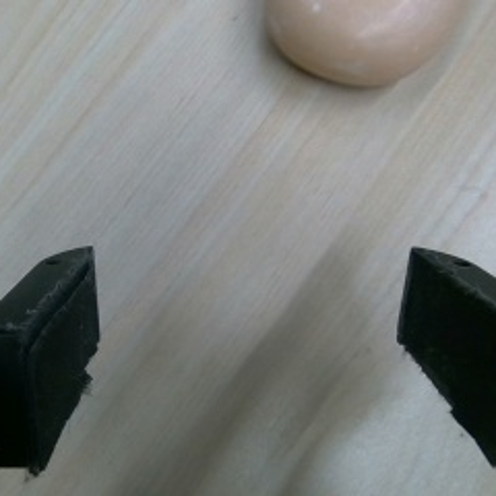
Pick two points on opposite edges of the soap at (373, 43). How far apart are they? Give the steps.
Actual size ~ 4.8 cm
Endpoints: (273, 43), (445, 43)
Size in pixels = 445 - 273 = 172 px
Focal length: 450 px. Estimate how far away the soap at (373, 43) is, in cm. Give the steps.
Depth = focal length * actual size / size in pixels = 450 * 4.8 / 172 = 12.6 cm
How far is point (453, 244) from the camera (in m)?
0.129
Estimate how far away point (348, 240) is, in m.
0.130
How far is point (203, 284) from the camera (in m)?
0.129
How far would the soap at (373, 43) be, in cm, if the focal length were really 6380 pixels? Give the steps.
Depth = focal length * actual size / size in pixels = 6380 * 4.8 / 172 = 178.0 cm
